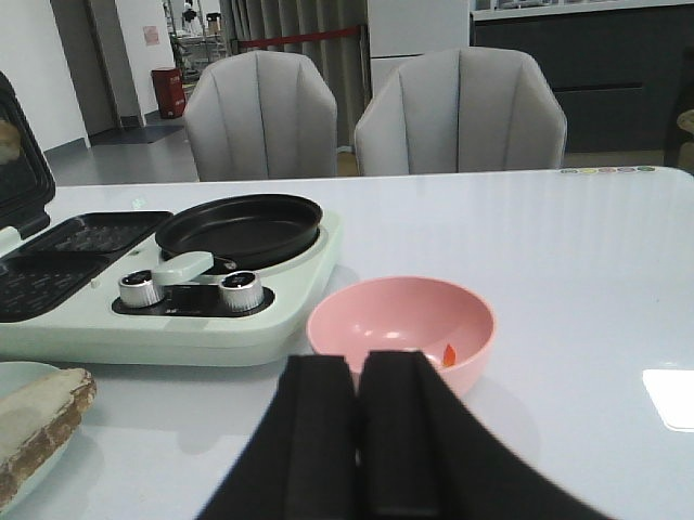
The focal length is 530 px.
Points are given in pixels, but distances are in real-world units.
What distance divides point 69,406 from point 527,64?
46.55 inches

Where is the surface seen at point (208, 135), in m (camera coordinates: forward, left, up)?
(1.717, 0.434, 0.358)

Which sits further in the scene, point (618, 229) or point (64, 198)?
point (64, 198)

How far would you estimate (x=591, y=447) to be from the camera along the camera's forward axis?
332 mm

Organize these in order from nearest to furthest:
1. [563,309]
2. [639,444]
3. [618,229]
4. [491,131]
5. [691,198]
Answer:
[639,444] → [563,309] → [618,229] → [691,198] → [491,131]

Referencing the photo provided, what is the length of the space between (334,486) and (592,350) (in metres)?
0.402

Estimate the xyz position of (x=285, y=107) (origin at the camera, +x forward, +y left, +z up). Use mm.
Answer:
(1768, 193, 462)

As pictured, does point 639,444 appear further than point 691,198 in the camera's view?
No

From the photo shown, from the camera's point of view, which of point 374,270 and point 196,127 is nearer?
point 374,270

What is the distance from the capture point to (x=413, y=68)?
1.304 meters

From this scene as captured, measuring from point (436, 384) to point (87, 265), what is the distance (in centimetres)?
49.1

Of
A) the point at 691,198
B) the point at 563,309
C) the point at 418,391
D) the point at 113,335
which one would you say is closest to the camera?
the point at 418,391

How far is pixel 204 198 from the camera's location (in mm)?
875

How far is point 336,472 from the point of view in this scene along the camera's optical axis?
0.254 ft

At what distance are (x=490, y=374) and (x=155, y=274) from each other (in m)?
0.260

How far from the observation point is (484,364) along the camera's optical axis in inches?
13.63

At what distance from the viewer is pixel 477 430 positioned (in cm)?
8.2

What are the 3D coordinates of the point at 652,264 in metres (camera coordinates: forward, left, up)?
(0.544, -0.311, -0.018)

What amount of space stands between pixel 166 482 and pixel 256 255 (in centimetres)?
19.6

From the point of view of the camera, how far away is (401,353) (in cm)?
11.1

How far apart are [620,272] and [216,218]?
42.4 cm

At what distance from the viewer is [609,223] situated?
64.9cm

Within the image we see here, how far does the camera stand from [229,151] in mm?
1779
